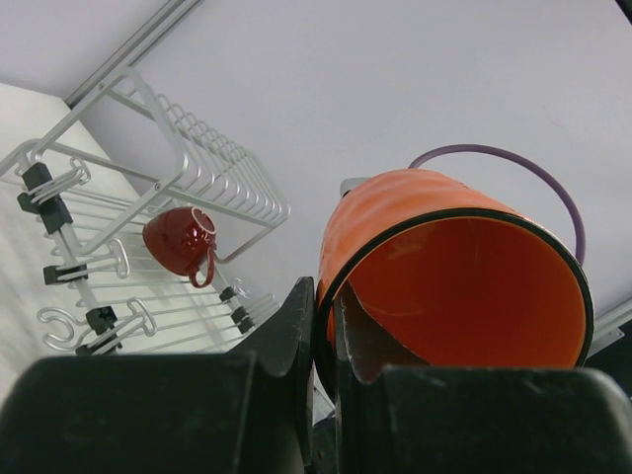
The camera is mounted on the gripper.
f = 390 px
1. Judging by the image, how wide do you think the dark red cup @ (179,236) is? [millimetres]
101 millimetres
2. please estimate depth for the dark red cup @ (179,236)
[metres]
0.598 metres
